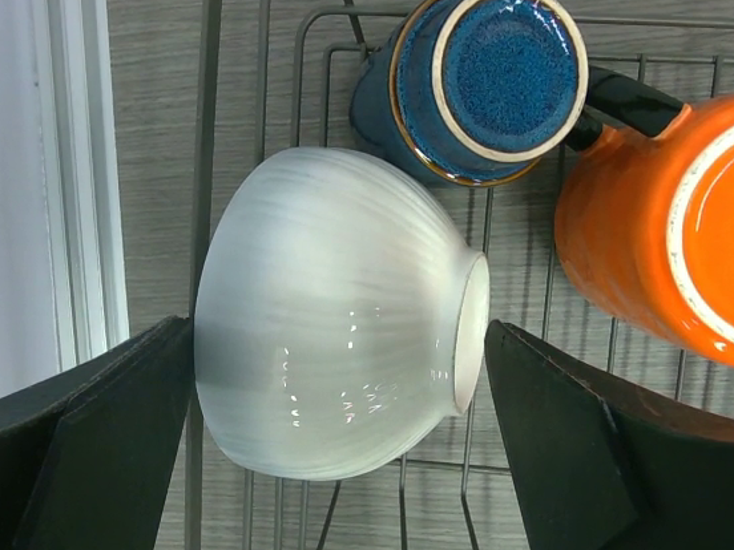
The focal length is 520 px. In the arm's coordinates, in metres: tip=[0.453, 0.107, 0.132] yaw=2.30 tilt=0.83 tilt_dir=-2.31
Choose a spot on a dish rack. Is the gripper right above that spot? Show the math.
Dish rack: pixel (599, 338)
Spot straight below the gripper: (341, 331)
Gap right in the picture ≈ 0.113 m
Gap up in the picture ≈ -0.022 m
Picture right, in the arm's axes = (cos(yaw), sin(yaw)) = (cos(2.30), sin(2.30)) = (-0.666, 0.746)
Picture up, in the arm's axes = (-sin(yaw), cos(yaw)) = (-0.746, -0.666)
Move = gap right * picture right + gap up * picture up = 0.113 * (-0.666, 0.746) + (-0.022) * (-0.746, -0.666) = (-0.059, 0.099) m
New position = tip + move = (0.453, 0.107) + (-0.059, 0.099) = (0.394, 0.206) m
Distance to move = sqrt((-0.059)^2 + 0.099^2) = 0.115 m
Lined up (within 0.02 m)? 0.115 >= 0.02, so no
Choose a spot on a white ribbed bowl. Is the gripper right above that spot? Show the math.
White ribbed bowl: pixel (342, 310)
Spot straight below the gripper: (341, 331)
Gap right in the picture ≈ 0.000 m
Gap up in the picture ≈ 0.006 m
Picture right, in the arm's axes = (cos(yaw), sin(yaw)) = (cos(2.30), sin(2.30)) = (-0.666, 0.746)
Picture up, in the arm's axes = (-sin(yaw), cos(yaw)) = (-0.746, -0.666)
Move = gap right * picture right + gap up * picture up = 0.000 * (-0.666, 0.746) + 0.006 * (-0.746, -0.666) = (-0.004, -0.004) m
New position = tip + move = (0.453, 0.107) + (-0.004, -0.004) = (0.449, 0.103) m
Distance to move = sqrt((-0.004)^2 + (-0.004)^2) = 0.006 m
Lined up (within 0.02 m)? 0.006 < 0.02, so yes
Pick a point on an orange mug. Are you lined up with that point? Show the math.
Orange mug: pixel (666, 207)
Spot straight below the gripper: (341, 331)
Gap right in the picture ≈ 0.090 m
Gap up in the picture ≈ 0.035 m
Picture right, in the arm's axes = (cos(yaw), sin(yaw)) = (cos(2.30), sin(2.30)) = (-0.666, 0.746)
Picture up, in the arm's axes = (-sin(yaw), cos(yaw)) = (-0.746, -0.666)
Move = gap right * picture right + gap up * picture up = 0.090 * (-0.666, 0.746) + 0.035 * (-0.746, -0.666) = (-0.086, 0.044) m
New position = tip + move = (0.453, 0.107) + (-0.086, 0.044) = (0.367, 0.151) m
Distance to move = sqrt((-0.086)^2 + 0.044^2) = 0.097 m
Lined up (within 0.02 m)? 0.097 >= 0.02, so no
